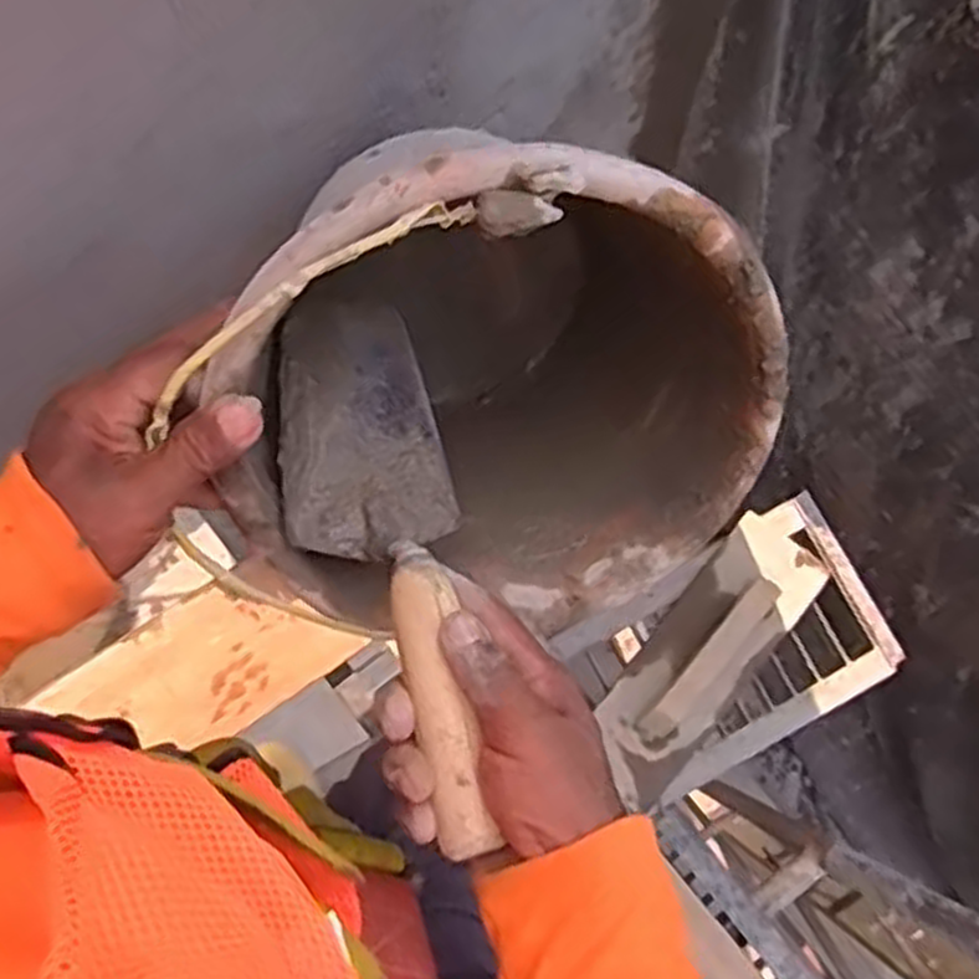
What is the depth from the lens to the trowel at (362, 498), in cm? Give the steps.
Edges: (318, 305), (456, 859)
True size across the view ≈ 27.4 cm
Apparent size = √((456 - 318)² + (859 - 305)²) = 571 px
Focal length ≈ 970 px
Distance from the camera = focal length × true size / apparent size = 970 × 27.4 / 571 = 46.5 cm
